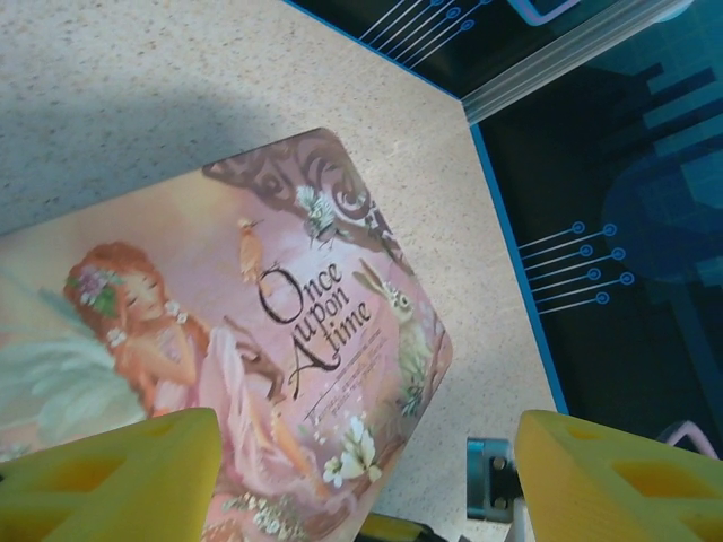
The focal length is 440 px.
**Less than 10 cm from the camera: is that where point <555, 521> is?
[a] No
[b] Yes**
b

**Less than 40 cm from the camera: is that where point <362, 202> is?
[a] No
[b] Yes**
b

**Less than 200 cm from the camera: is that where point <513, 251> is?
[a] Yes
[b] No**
a

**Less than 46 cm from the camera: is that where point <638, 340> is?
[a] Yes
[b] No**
b

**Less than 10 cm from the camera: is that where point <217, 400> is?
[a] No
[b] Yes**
a

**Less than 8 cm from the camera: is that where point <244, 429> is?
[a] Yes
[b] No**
b

